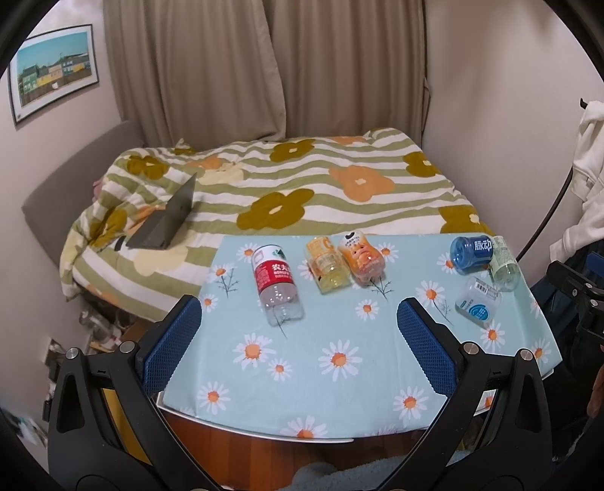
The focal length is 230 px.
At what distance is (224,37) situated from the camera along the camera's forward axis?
3.308 feet

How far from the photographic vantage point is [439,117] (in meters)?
1.124

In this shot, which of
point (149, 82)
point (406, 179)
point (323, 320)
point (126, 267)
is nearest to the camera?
point (323, 320)

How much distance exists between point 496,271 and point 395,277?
0.751ft

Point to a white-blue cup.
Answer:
(478,302)

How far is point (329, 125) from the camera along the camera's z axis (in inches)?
59.17

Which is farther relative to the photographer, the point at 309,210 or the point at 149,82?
the point at 149,82

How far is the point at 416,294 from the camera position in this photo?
377 mm

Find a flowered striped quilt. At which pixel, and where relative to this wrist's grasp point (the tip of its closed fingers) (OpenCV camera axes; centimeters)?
(295, 181), offset (-2.5, -25.0, 86.6)

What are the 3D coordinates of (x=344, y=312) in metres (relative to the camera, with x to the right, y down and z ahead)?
(0.074, 0.135, 0.370)

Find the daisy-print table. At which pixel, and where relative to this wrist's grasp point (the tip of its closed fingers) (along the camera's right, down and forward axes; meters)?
(340, 363), offset (0.059, 0.161, 0.173)

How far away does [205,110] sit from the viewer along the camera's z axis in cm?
138.5

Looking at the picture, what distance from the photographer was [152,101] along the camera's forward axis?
1207 mm

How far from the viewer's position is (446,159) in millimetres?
1156

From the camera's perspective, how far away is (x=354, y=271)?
0.397m

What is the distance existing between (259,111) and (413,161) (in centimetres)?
99.6

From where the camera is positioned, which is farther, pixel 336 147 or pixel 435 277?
pixel 336 147

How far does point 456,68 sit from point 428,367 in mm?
1438

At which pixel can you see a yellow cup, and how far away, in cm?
(327,266), 37.7 cm

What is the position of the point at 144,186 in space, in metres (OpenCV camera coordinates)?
(-0.818, -0.238, 1.004)

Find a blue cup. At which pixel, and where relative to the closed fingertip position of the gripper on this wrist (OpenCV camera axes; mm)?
(472, 254), offset (336, 10, 233)

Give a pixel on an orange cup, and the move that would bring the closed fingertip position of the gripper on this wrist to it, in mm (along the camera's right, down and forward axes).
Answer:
(361, 257), offset (103, 9, 256)

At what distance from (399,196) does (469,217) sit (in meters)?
0.338
